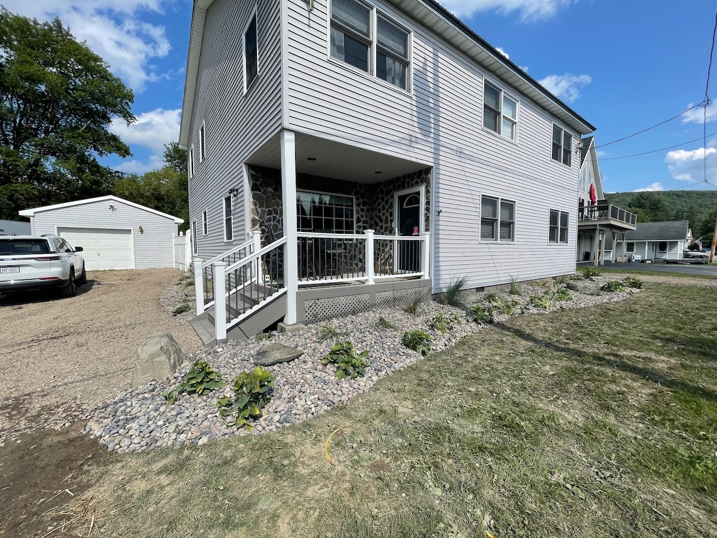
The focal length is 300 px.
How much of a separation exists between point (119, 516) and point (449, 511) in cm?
195

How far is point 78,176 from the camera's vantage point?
21.8 m

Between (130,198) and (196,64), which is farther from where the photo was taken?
(130,198)

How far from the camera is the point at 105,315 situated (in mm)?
6422

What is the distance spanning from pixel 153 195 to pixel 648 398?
3677 centimetres

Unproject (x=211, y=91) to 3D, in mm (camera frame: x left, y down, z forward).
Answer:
(4306, -5200, 8688)

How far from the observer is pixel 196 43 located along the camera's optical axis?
9.72m

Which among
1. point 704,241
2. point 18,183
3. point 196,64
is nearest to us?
point 196,64

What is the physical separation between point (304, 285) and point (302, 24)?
4.21 metres

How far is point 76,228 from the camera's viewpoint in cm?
1442

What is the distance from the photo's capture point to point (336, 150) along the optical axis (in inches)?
224

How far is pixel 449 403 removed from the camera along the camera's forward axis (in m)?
2.94

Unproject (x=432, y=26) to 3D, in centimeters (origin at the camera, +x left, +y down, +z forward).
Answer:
(-162, -526, 643)

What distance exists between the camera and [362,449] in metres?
2.31

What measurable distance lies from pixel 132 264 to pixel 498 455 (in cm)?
1902

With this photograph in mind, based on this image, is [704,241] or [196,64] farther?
[704,241]

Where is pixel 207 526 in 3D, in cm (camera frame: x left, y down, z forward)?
(86, 146, 168)

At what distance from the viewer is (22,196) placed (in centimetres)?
1888

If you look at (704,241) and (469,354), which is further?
(704,241)

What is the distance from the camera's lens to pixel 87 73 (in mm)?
22281

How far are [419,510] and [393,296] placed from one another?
4419mm

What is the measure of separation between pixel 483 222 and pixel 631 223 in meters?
21.6

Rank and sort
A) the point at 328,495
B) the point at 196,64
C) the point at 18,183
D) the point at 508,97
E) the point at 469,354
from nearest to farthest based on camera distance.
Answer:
the point at 328,495 < the point at 469,354 < the point at 508,97 < the point at 196,64 < the point at 18,183
